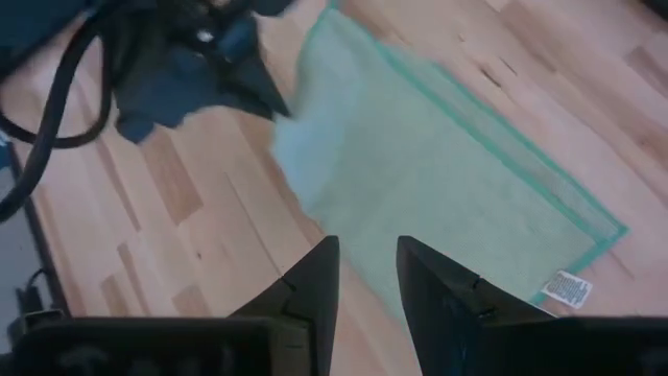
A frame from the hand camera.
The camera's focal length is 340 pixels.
Seen from the wrist camera, the towel at (x=449, y=166) is offset from the fingertips by 103 mm to the right.
To line the gripper up with the small white tag at (x=569, y=287), it needs to move 195 mm to the right.
To aim directly at the small white tag at (x=569, y=287), the end effector must shift, in its own camera frame, down.
In camera coordinates, the small white tag at (x=569, y=287) has a depth of 296 mm.
The along-axis distance from the fingertips to the towel at (x=449, y=166) works out to 233 mm.
